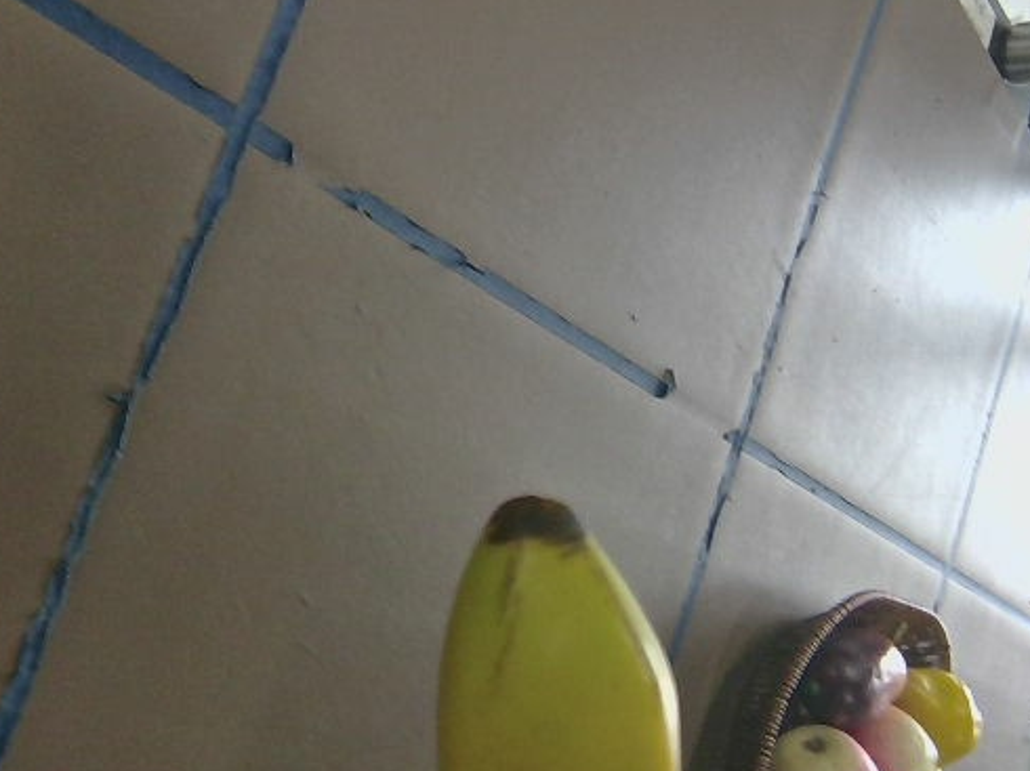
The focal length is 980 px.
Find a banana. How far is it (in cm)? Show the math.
Position in the image: (560, 704)
Endpoints: (440, 679), (671, 679)
Span in the image = 671 - 440 = 231 px
True span ≈ 3.3 cm
Depth = focal length * true span / span in the image = 980 * 3.3 / 231 = 14.0 cm
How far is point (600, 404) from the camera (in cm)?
53.5
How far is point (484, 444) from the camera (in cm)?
48.0
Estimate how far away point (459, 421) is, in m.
0.466
